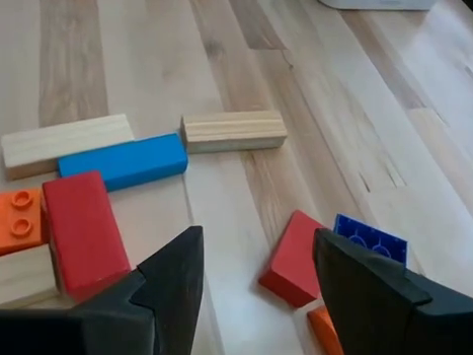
<question>Quick check: is the red block at column 83, row 233 left or right of the hand in the frame?
A. right
B. left</question>
<answer>B</answer>
<question>From the red block at column 83, row 233, which vertical direction in the image leads to the blue bar at column 121, row 161? Select up or down.
A. down
B. up</question>
<answer>B</answer>
<question>Which lateral direction should the end effector move to line up with the blue bar at column 121, row 161?
A. right
B. left</question>
<answer>B</answer>
